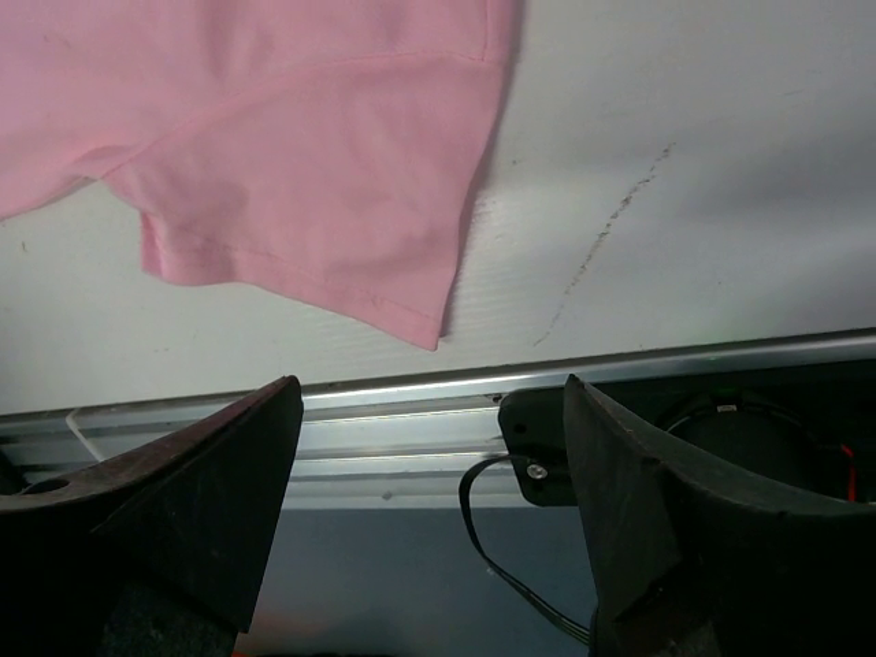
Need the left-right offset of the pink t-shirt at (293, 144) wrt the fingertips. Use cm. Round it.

left 6 cm

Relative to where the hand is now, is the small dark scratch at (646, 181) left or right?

right

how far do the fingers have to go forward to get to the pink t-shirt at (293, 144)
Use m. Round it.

around 0.12 m

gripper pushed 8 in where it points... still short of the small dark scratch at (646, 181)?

no

